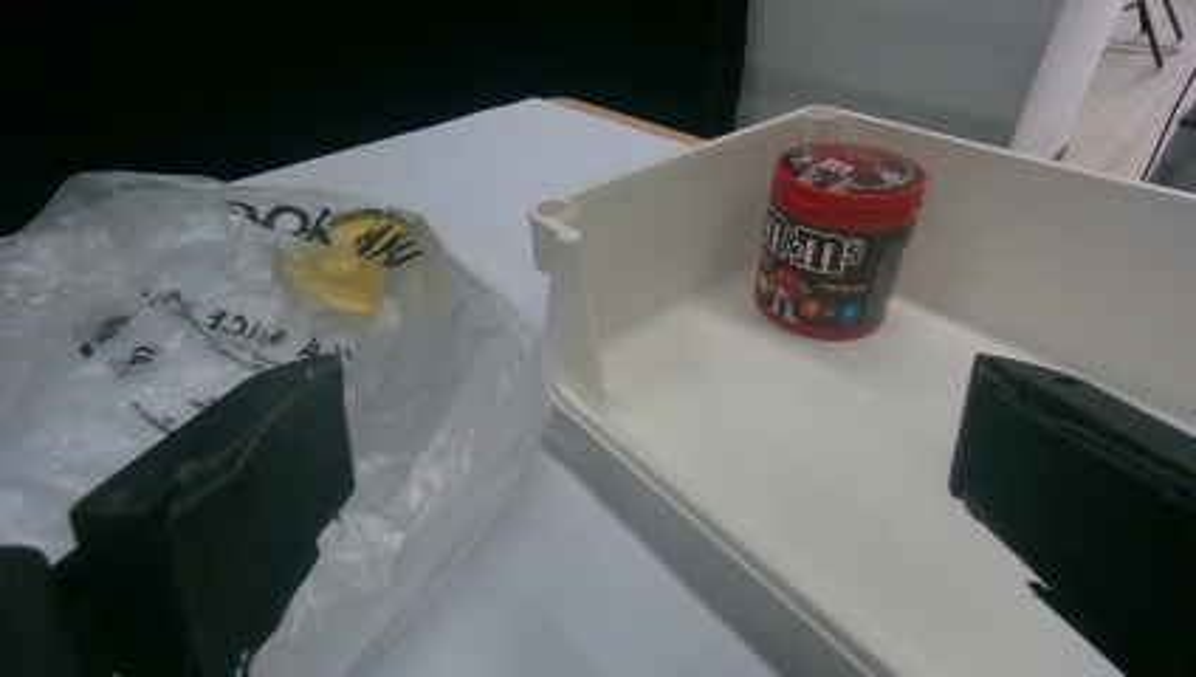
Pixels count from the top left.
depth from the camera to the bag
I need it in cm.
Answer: approximately 31.7 cm
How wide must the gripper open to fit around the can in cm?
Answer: approximately 6.0 cm
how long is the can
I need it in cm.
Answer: approximately 8.8 cm
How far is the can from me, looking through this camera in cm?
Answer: approximately 25.9 cm
